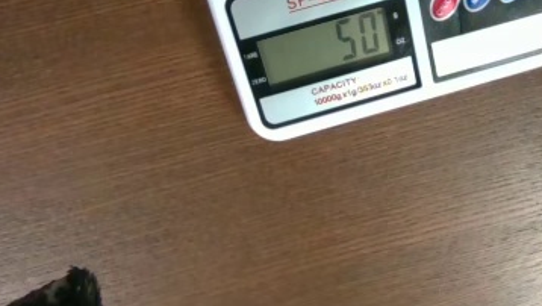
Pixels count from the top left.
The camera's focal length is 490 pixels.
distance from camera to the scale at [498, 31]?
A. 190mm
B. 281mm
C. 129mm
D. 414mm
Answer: A.
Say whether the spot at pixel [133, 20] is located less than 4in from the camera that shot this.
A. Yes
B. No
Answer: B.
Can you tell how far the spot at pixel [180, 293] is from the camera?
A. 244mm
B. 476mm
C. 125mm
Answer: A.
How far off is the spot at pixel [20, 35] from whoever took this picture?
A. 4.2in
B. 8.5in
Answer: B.
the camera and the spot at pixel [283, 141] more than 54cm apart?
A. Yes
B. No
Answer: B.
